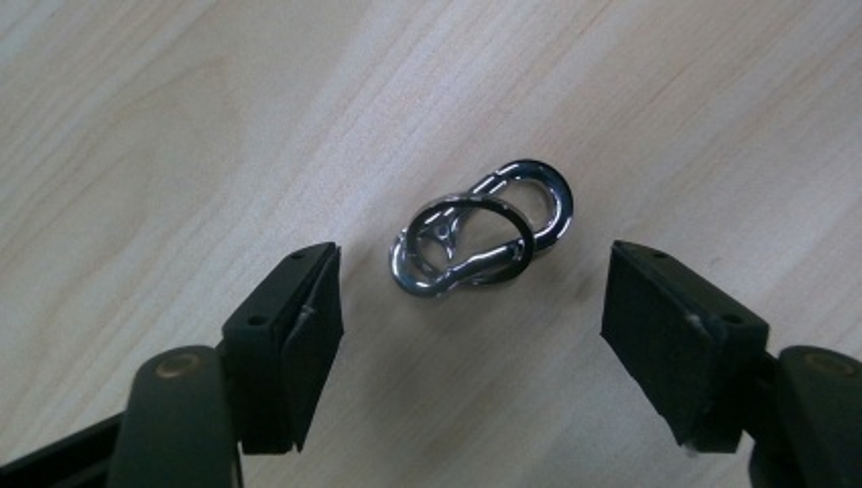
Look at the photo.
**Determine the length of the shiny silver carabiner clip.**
My estimate is 4.9cm.

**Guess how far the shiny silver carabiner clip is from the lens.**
About 11.1cm from the camera.

